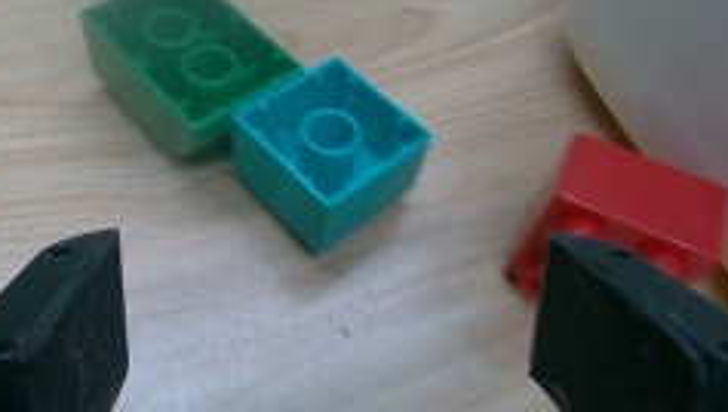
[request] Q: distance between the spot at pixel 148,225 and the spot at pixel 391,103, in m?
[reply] about 0.062 meters
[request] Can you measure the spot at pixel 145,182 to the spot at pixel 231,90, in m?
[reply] about 0.031 meters
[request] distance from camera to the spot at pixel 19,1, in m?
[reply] about 0.187 meters
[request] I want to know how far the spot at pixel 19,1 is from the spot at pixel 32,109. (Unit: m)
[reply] about 0.044 meters
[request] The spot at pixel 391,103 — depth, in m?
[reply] about 0.153 meters
